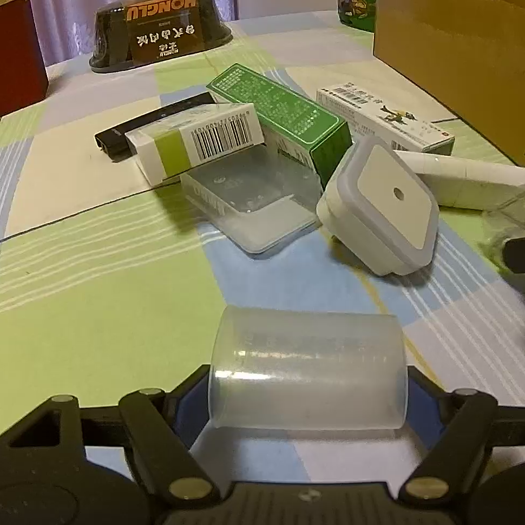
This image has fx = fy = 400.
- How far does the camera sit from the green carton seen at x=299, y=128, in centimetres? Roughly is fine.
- roughly 22 cm
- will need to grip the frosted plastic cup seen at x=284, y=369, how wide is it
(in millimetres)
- roughly 44 mm
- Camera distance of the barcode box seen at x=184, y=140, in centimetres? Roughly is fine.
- roughly 20 cm
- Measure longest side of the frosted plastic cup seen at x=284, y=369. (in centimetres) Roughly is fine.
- roughly 7 cm
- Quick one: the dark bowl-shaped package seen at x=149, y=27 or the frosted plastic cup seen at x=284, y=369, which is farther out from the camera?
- the dark bowl-shaped package
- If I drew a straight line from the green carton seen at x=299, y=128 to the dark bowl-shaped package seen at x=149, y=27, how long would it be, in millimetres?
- roughly 379 mm
